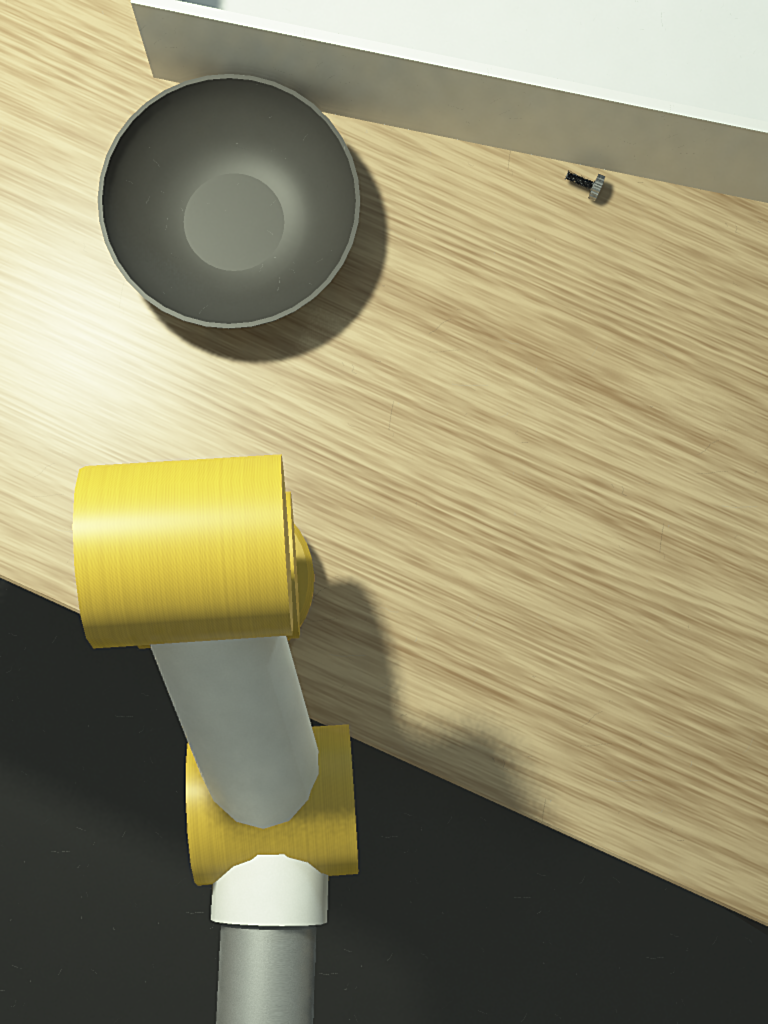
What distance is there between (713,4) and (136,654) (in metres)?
1.03

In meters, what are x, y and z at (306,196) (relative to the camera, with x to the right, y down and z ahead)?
(-0.056, -0.228, 1.033)

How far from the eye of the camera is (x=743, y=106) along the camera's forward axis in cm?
105.8

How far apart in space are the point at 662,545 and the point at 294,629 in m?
0.30

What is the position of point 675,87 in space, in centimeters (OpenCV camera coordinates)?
(21.6, -31.5, 105.8)

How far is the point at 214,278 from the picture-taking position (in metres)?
1.03

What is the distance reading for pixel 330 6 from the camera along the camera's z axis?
1055mm

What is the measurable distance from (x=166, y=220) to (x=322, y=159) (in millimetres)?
121

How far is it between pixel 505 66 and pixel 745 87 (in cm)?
17.9

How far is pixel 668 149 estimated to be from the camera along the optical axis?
993 mm

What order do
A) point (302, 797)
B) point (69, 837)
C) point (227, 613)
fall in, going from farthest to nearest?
1. point (69, 837)
2. point (302, 797)
3. point (227, 613)

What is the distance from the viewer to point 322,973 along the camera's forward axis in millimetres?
1715

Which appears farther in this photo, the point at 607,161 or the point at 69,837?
the point at 69,837

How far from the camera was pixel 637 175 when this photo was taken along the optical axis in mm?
1051

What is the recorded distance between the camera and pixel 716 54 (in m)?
1.06

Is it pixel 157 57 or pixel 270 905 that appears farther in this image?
pixel 157 57

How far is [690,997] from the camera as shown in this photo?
1.73 m

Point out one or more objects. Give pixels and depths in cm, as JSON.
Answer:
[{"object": "bolt", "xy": [587, 183], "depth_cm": 103.8}]
